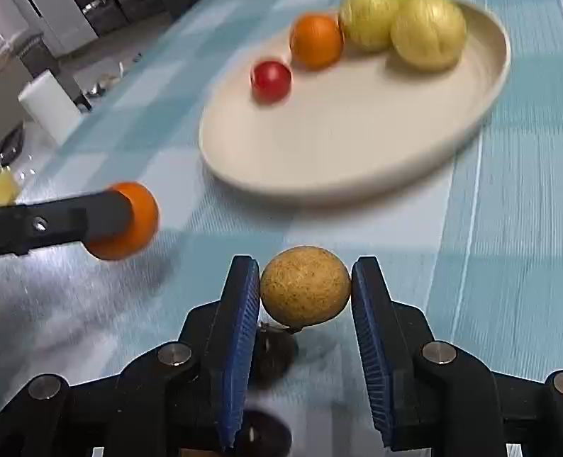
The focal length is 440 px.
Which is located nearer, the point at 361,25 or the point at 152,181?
the point at 361,25

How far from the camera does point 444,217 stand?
0.194 m

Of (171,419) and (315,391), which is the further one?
(315,391)

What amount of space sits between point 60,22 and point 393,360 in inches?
153.86

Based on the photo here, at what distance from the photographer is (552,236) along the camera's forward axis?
0.529 ft

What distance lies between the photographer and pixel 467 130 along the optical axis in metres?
0.190

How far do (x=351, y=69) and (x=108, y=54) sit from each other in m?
2.870

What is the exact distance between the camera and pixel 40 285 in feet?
0.988

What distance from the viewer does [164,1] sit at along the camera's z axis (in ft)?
7.590

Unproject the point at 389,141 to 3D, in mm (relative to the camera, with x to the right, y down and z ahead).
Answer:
(61, -48, 236)

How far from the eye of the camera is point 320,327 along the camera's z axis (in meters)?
0.188

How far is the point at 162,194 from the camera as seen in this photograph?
1.003 feet

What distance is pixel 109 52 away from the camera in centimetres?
266.4

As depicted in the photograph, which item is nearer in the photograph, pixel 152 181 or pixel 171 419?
pixel 171 419

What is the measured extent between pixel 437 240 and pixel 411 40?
4.97 inches

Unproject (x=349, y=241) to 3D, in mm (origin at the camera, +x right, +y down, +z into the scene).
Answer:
(33, 6, 210)

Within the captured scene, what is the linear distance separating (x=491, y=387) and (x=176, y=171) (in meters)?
0.284
